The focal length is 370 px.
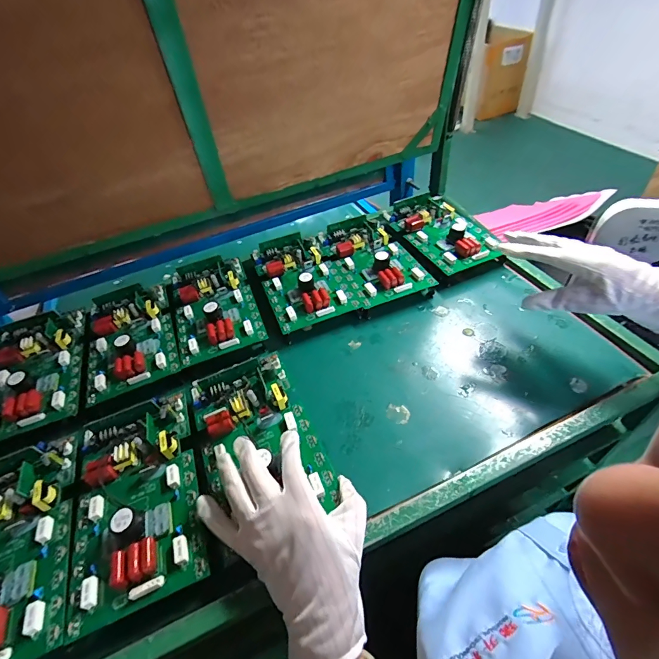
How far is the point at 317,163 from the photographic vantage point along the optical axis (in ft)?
2.048

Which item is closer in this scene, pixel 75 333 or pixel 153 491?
pixel 153 491

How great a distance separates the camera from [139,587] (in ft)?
1.083

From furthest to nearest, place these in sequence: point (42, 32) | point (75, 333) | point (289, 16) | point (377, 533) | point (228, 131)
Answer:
point (75, 333)
point (228, 131)
point (289, 16)
point (42, 32)
point (377, 533)

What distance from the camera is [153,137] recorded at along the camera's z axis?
0.505m

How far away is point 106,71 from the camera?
435 millimetres

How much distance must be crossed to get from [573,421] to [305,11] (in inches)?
23.06

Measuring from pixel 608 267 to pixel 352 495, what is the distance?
13.92 inches

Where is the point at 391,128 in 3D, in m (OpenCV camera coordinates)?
(0.107, -0.346, 0.642)

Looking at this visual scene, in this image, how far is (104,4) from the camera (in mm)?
389

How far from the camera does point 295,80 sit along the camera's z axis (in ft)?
1.699

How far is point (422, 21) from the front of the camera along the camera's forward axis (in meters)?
0.524

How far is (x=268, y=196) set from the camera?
64.0 centimetres

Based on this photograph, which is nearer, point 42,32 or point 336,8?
point 42,32

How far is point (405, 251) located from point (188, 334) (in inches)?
14.76

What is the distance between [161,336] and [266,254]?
0.220 m

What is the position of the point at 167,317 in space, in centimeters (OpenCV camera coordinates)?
(-25.7, -1.9, 59.2)

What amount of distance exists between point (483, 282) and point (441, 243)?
94 mm

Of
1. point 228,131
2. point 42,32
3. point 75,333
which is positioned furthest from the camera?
point 75,333

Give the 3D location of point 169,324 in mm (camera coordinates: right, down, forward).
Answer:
(-249, -7, 580)

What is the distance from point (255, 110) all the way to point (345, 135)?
0.161m

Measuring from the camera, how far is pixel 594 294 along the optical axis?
15.79 inches

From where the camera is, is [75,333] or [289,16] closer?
[289,16]
